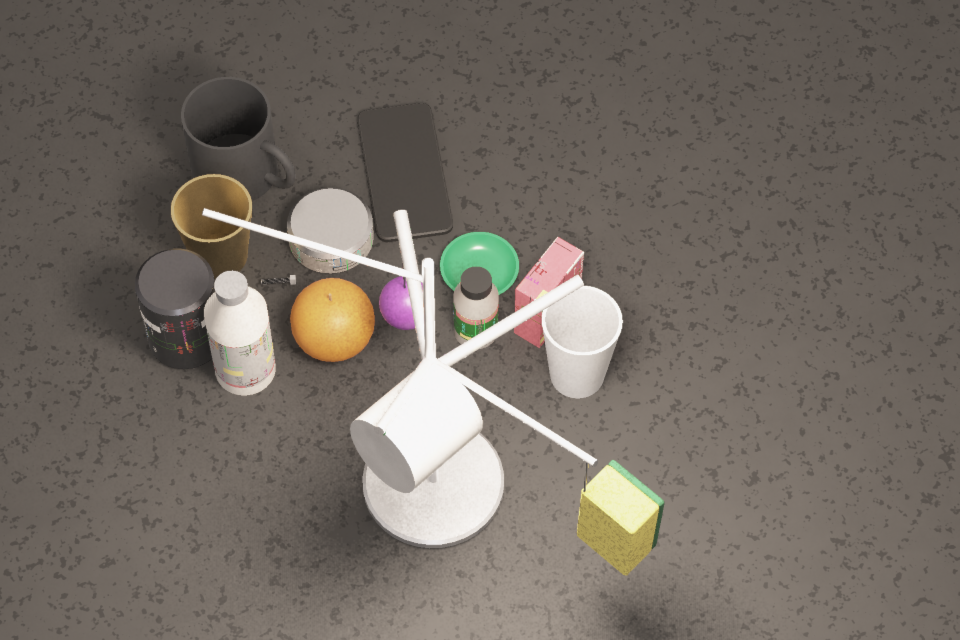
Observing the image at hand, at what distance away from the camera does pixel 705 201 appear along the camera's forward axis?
88.97 inches

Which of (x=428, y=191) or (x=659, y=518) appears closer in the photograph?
(x=659, y=518)

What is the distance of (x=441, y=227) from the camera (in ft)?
7.323

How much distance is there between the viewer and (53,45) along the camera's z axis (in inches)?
92.70

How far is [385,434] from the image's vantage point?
183.0 centimetres

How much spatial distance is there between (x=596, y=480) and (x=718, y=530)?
27.3 cm

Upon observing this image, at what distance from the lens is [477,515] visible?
2.065 metres

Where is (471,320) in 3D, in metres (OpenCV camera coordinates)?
(-0.008, 0.000, 2.123)

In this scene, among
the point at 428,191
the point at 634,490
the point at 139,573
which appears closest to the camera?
the point at 634,490

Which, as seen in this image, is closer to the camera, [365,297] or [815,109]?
[365,297]

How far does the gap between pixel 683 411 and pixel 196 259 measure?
0.487 meters

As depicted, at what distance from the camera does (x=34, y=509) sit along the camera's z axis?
6.826 ft

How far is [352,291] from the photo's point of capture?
6.965 ft

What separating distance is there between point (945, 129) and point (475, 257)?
1.685 ft

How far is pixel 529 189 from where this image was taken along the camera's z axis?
2.266 m

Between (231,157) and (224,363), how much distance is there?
218 mm

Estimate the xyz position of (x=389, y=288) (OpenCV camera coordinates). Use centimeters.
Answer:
(-8.3, -2.9, 204.8)
